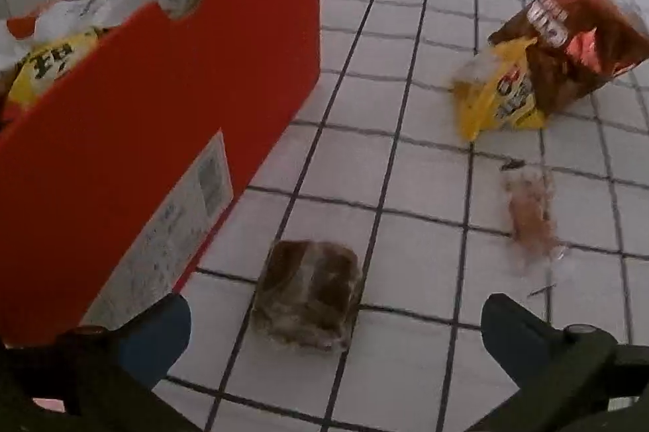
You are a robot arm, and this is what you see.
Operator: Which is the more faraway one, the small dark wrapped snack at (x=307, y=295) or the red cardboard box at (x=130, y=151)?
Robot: The small dark wrapped snack.
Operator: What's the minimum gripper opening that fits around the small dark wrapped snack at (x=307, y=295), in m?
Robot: 0.035 metres.
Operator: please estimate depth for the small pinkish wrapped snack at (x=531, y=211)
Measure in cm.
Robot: 20.1 centimetres.
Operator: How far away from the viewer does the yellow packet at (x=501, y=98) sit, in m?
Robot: 0.227 metres.
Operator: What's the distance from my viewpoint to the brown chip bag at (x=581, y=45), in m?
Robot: 0.233 metres.
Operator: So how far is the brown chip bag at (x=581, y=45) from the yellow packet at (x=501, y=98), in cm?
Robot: 6.0 centimetres.
